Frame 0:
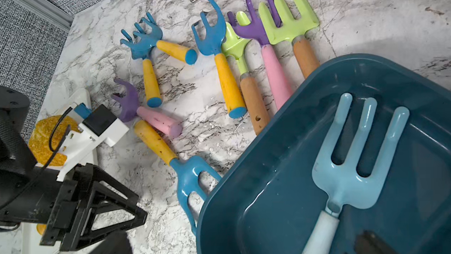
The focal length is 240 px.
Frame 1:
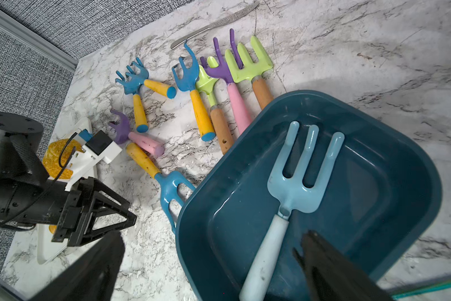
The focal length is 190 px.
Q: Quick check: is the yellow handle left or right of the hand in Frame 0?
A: left
